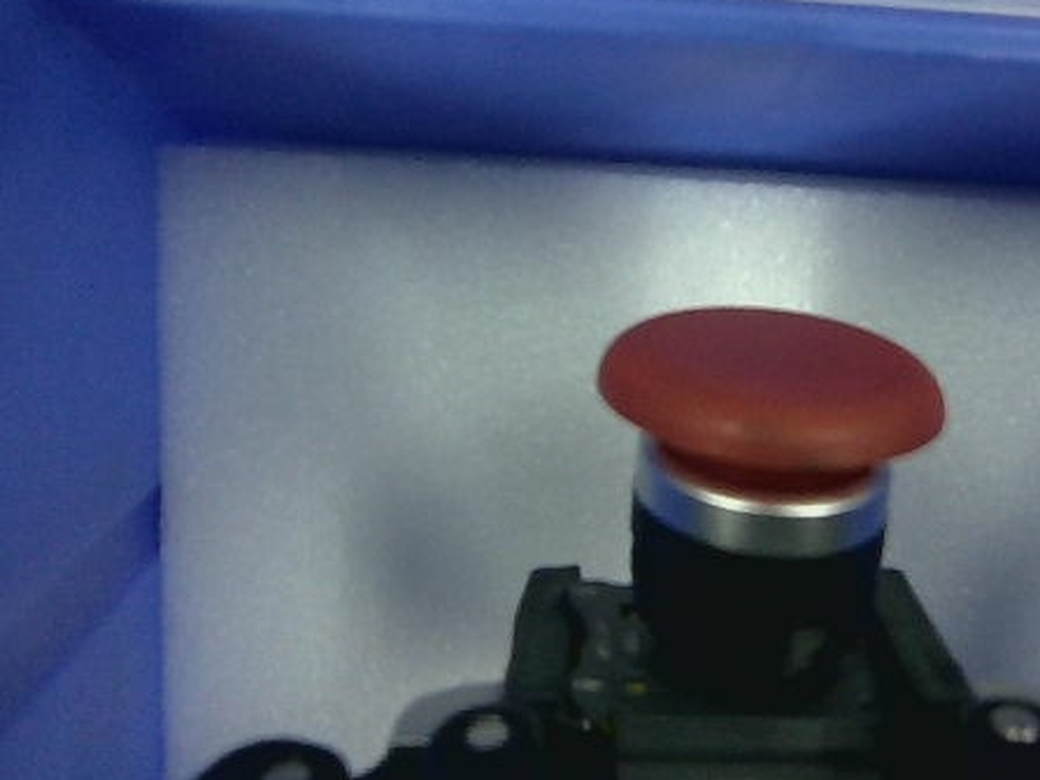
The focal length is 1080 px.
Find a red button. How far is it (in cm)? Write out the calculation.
Position in the image: (764, 401)
Edges: (606, 400), (941, 400)
Size in the image = 941 − 606 = 335 px
True size ≈ 4.1 cm
Depth = focal length × true size ÷ size in the image = 1080 × 4.1 ÷ 335 = 13.2 cm
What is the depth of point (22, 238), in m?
0.120
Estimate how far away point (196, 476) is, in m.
0.165
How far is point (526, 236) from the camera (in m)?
0.163
